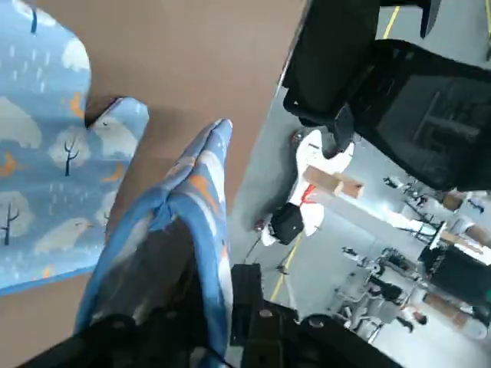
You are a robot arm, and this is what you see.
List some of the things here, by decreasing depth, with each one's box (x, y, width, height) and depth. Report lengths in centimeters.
cardboard box: [334, 173, 30, 26]; 205.4 cm
cardboard box: [303, 166, 41, 30]; 184.5 cm
cardboard box: [424, 293, 46, 36]; 159.7 cm
black office chair: [346, 40, 145, 151]; 105.4 cm
black office chair: [283, 0, 157, 155]; 104.9 cm

